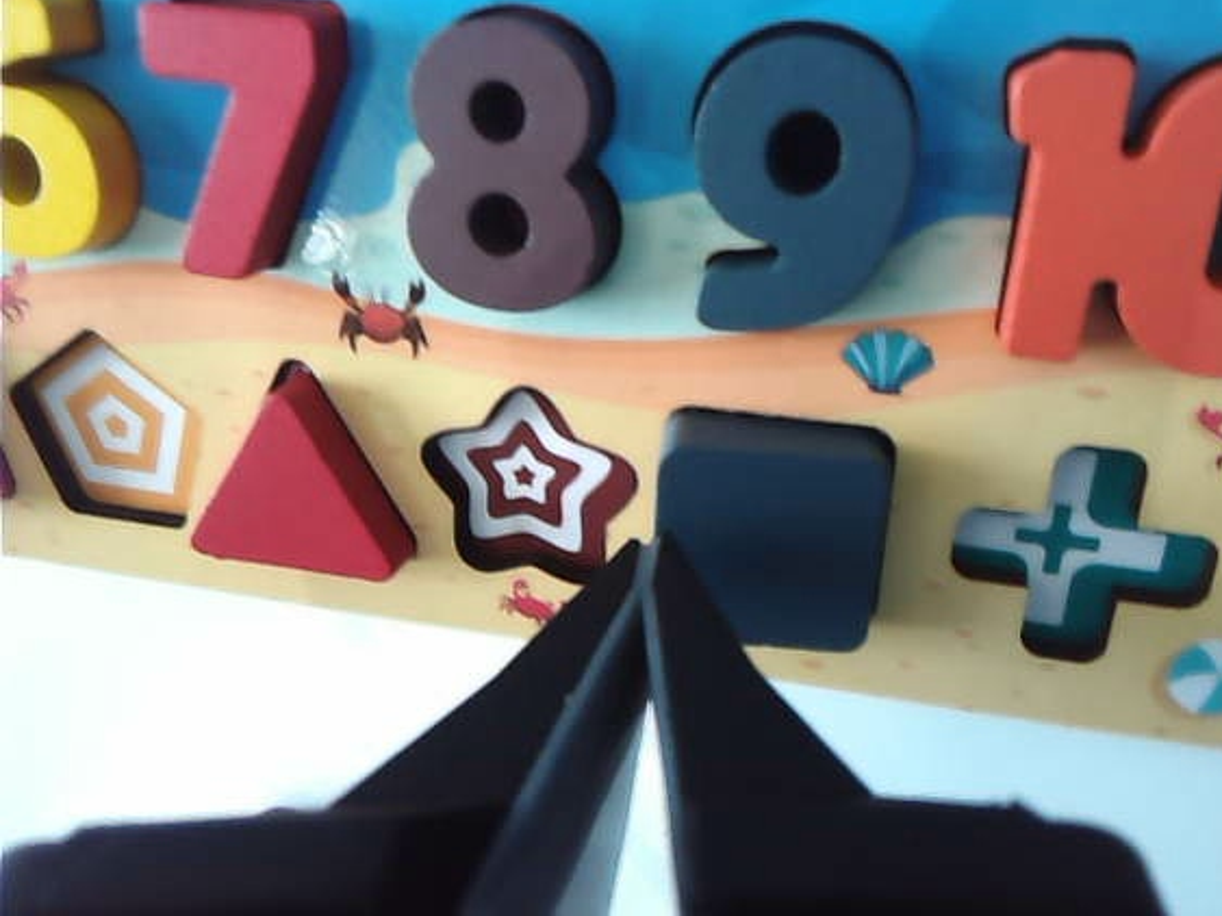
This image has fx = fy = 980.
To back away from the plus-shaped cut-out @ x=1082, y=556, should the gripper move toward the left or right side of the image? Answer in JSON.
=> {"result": "left"}
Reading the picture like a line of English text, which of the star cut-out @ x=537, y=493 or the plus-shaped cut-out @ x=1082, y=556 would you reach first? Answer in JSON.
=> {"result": "the star cut-out"}
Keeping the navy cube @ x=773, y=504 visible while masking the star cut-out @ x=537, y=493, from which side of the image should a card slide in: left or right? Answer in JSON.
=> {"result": "left"}
